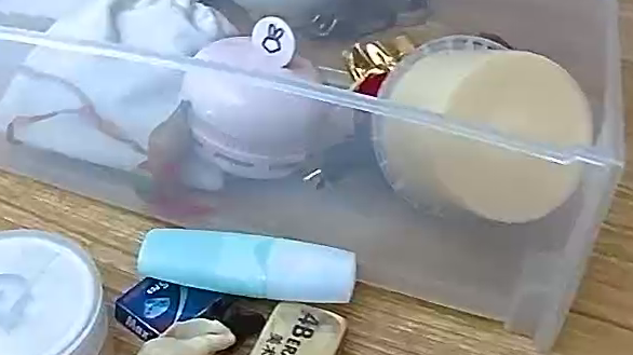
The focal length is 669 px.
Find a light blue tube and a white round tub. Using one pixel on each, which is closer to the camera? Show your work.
Light blue tube: at (248, 267), depth ~ 20.9 cm
White round tub: at (5, 319), depth ~ 16.9 cm
Depths: 16.9 < 20.9
Closer: white round tub
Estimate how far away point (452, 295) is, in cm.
22.1
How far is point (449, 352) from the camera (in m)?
0.214
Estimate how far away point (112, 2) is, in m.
0.278
